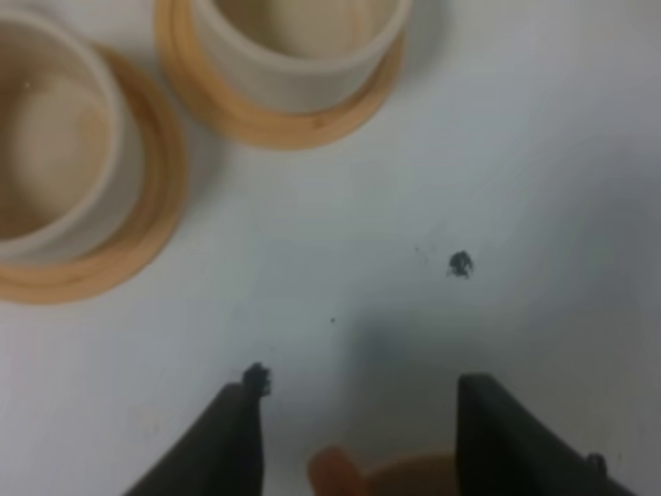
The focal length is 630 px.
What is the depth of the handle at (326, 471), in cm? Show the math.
Real size: about 1.5 cm
Edge pixels: (308, 471), (359, 471)
Size in the image = 359 - 308 = 51 px
Distance from the camera = focal length * real size / size in the image = 630 * 1.5 / 51 = 18.5 cm
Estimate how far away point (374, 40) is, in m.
0.15
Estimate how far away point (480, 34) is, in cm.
20.1
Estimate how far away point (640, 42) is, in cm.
21.1
